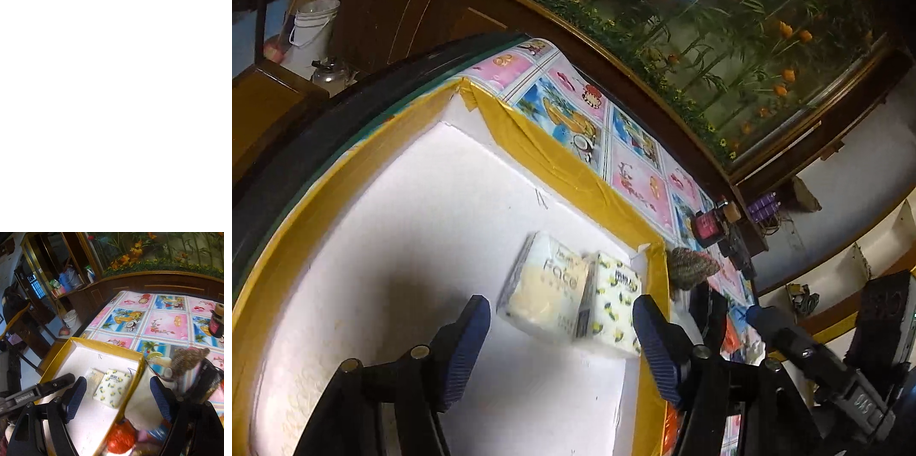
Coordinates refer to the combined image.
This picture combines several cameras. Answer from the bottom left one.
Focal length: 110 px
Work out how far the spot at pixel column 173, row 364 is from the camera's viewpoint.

It's 17.6 centimetres away.

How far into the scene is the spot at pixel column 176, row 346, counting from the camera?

Somewhere near 22.8 centimetres.

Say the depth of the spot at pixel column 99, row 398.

Roughly 18.1 centimetres from the viewpoint.

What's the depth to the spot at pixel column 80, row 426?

Close to 17.1 centimetres.

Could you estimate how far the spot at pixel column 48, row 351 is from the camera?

Around 93.9 centimetres.

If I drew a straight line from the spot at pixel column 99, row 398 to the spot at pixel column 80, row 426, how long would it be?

Straight line: 8.8 centimetres.

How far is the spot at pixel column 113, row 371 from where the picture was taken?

The depth is 22.0 centimetres.

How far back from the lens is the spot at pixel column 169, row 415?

Looks like 6.0 centimetres.

